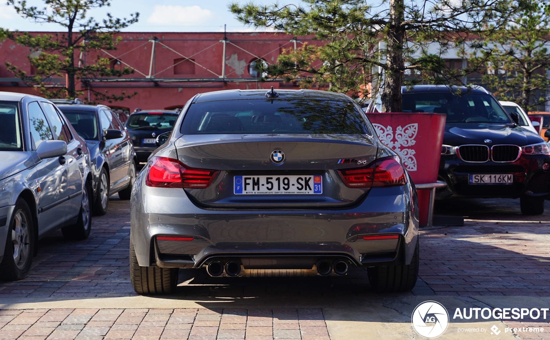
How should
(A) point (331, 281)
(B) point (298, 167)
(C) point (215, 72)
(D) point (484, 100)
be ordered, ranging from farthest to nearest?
(C) point (215, 72) → (D) point (484, 100) → (A) point (331, 281) → (B) point (298, 167)

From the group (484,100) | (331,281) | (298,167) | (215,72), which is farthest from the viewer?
(215,72)

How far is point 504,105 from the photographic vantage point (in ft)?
43.3

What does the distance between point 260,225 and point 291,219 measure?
0.63ft

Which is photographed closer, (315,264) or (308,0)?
(315,264)

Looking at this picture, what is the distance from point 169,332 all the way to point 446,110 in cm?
706

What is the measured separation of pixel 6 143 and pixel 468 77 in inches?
246

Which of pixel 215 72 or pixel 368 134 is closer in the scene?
pixel 368 134

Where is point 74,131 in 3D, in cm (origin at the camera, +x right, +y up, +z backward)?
(-225, 43, -732)

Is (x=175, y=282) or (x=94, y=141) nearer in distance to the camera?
(x=175, y=282)

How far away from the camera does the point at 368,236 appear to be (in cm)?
399

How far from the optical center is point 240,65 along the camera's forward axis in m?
35.2

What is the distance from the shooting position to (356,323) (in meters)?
3.96

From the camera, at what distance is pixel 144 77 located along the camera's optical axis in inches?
1379

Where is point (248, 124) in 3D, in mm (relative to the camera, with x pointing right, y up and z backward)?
(-184, 315, -4543)

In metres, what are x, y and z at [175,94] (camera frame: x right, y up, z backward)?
(-5.33, 4.05, -34.91)

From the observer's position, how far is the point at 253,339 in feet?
11.9

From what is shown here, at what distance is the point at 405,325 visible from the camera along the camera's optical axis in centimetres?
394

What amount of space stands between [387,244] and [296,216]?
24.1 inches

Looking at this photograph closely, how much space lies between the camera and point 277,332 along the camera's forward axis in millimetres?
3742

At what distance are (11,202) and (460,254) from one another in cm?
397

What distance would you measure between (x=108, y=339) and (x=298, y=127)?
183 centimetres

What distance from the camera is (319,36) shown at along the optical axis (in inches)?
336
